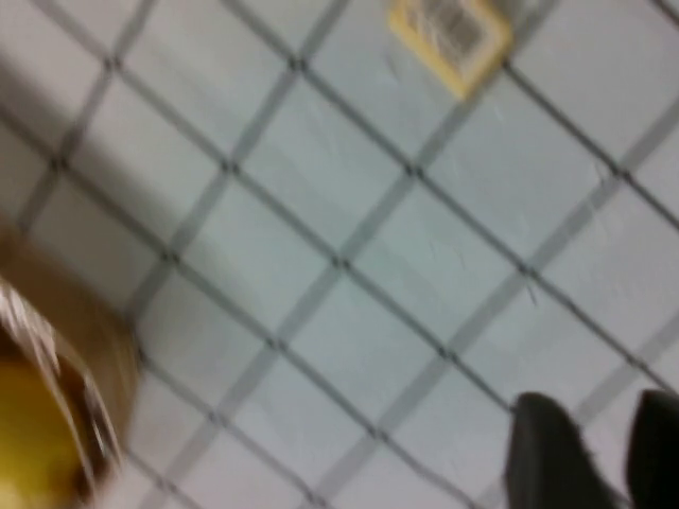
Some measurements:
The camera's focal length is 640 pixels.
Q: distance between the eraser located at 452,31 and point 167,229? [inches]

5.0 inches.

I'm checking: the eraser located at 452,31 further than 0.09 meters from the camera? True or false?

True.

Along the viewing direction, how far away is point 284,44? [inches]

8.7 inches.

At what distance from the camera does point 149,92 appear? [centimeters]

23.1 centimeters.

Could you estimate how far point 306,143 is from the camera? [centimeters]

23.3 centimeters.

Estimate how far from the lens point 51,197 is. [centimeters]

24.9 centimeters.

